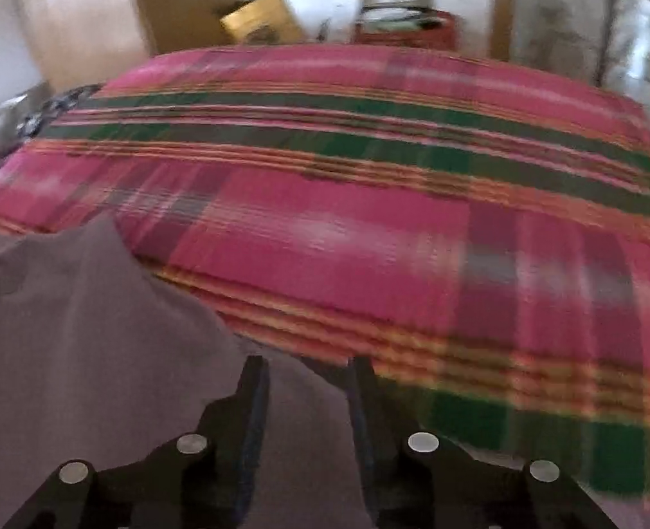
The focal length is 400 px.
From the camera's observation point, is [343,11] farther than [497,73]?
Yes

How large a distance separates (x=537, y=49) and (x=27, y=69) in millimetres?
2164

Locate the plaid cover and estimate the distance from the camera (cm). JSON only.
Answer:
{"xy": [443, 241], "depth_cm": 22.5}

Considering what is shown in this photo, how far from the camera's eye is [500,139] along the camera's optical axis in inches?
11.81

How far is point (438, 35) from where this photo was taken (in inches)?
39.01

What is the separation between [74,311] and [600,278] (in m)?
0.30

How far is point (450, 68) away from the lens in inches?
16.36

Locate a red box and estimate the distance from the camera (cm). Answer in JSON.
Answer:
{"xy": [404, 28], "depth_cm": 97.4}

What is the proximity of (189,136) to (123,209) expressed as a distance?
0.340 feet

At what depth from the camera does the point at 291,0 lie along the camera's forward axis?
1292 mm

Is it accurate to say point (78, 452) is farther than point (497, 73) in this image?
No

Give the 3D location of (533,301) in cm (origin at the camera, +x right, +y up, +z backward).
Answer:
(11.1, -1.9, -19.0)

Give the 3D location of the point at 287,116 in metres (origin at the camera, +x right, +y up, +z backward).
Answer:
(-0.034, 0.137, -0.348)

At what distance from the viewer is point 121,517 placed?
0.06 meters

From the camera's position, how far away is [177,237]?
0.25 meters

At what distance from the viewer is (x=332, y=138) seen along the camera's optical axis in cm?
31.4

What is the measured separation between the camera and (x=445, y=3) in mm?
1067

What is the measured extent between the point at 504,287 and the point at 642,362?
0.09 meters

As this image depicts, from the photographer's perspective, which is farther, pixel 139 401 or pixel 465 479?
pixel 139 401
